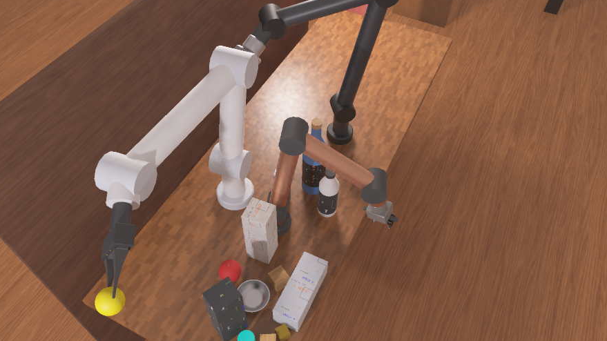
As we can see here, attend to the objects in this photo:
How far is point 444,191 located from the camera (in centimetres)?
258.4

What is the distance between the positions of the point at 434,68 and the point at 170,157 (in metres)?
1.120

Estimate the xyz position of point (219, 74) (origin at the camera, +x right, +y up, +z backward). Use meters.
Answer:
(-0.211, 0.241, -1.186)

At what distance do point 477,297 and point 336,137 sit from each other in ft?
3.688

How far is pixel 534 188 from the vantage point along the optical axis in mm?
2611

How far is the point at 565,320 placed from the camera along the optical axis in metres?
2.146

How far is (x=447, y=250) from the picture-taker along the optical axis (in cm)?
235.9

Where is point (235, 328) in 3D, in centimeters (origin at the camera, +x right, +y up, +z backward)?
(-17.7, -40.9, -122.6)

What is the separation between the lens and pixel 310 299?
127.2 cm

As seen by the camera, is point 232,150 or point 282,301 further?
point 232,150

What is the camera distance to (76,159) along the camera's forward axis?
4.170 ft

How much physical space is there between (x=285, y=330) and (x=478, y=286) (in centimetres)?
133.1

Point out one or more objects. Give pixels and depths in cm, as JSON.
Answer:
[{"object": "box", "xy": [226, 309], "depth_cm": 111.2}, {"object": "ball", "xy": [108, 302], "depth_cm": 93.0}, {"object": "bowl", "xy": [254, 295], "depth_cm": 133.3}, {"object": "cube", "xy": [278, 278], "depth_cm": 132.1}]

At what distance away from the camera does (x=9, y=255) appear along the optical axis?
2293 millimetres

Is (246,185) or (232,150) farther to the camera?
(246,185)

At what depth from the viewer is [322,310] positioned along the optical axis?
215.1cm

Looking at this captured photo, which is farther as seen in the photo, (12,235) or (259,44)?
(259,44)

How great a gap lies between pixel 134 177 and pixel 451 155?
2111 millimetres
